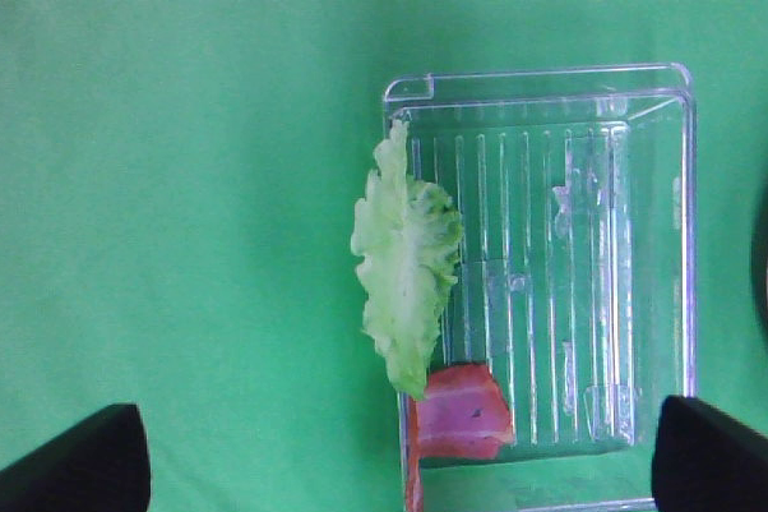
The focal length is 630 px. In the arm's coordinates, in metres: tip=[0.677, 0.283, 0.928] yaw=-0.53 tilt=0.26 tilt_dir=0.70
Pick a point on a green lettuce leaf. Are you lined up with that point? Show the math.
Green lettuce leaf: pixel (419, 241)
Spot straight below the gripper: (369, 331)
Offset right in the image ≈ 0.028 m
Offset up in the image ≈ 0.027 m
Image right, in the arm's axes = (cos(yaw), sin(yaw)) = (cos(-0.53), sin(-0.53)) = (0.863, -0.506)
Image up, in the arm's axes = (-sin(yaw), cos(yaw)) = (0.506, 0.863)
Move = offset right × image right + offset up × image up = 0.028 × (0.863, -0.506) + 0.027 × (0.506, 0.863) = (0.038, 0.009) m
Target = tip + move = (0.677, 0.283) + (0.038, 0.009) = (0.715, 0.292) m
Distance to move = √(0.038² + 0.009²) = 0.039 m
Lined up (within 0.02 m)? 0.039 ≥ 0.02, so no
